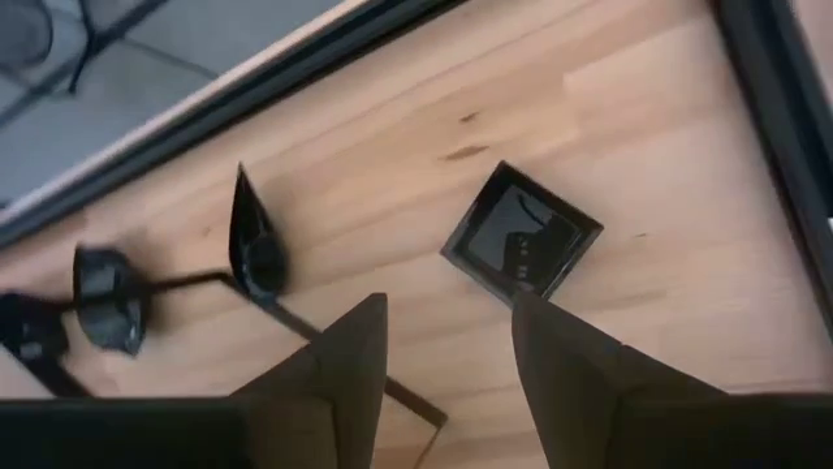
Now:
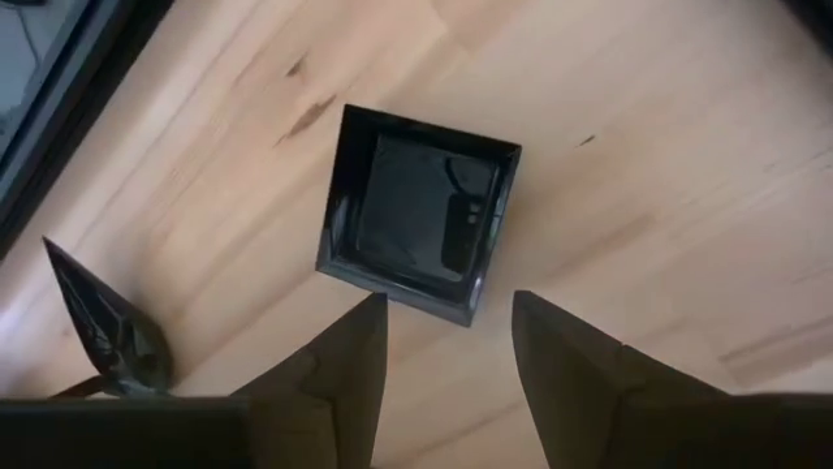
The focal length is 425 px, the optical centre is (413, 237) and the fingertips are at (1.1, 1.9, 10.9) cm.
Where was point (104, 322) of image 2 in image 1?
[249, 234]
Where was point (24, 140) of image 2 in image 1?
[257, 86]
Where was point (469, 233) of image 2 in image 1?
[545, 264]
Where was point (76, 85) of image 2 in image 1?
[315, 65]
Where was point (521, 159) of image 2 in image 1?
[600, 235]
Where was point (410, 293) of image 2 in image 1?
[496, 289]
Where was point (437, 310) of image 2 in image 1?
[510, 305]
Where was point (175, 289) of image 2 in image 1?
[312, 230]
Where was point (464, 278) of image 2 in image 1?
[534, 290]
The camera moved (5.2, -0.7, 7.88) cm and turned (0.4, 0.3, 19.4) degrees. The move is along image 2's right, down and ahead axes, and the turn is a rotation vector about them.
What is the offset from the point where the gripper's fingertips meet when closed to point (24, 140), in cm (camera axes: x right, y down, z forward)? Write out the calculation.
Match in image 1: (257, 86)
Lens distortion: small
Without the rotation = (257, 86) rotated by (-0.4, -0.3, -19.4) degrees = (214, 150)
Shift in x = 214 - 24 = 190 px
Pixels from centre = 214 - 413 = -199 px
Depth = (focal length · move right - pixels from centre · move ahead) / shift = (425 · 5.2 - (-199) · 7.88) / 190 = (2210 - (-1568.12)) / 190 = 3778.12 / 190 = 19.9 cm
Right of the camera ≈ -18.4 cm
Down from the camera ≈ -4.6 cm
From the fingertips = (right, down, depth) - fingertips = (-18.4, -4.6, 19.9) - (1.1, 1.9, 10.9) = (-19.5, -6.5, 9.0) cm
Would closing now pinch that exact spot? no
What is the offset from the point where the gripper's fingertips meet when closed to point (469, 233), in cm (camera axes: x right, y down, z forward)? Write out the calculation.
Match in image 1: (545, 264)
Lens distortion: small
Without the rotation = (545, 264) rotated by (-0.4, -0.3, -19.4) degrees = (545, 222)
Shift in x = 545 - 469 = 76 px
Pixels from centre = 545 - 413 = 132 px
Depth = (focal length · move right - pixels from centre · move ahead) / shift = (425 · 5.2 - 132 · 7.88) / 76 = (2210 - 1040.16) / 76 = 1169.84 / 76 = 15.4 cm
Right of the camera = (x - centre x) · depth / focal length = (469 - 413) · 15.4 / 425 = 2.0 cm
Down from the camera = (y - centre y) · depth / focal length = (233 - 237) · 15.4 / 425 = -0.1 cm
From the fingertips = (right, down, depth) - fingertips = (2.0, -0.1, 15.4) - (1.1, 1.9, 10.9) = (0.9, -2.0, 4.5) cm
Would closing now pinch that exact spot? no
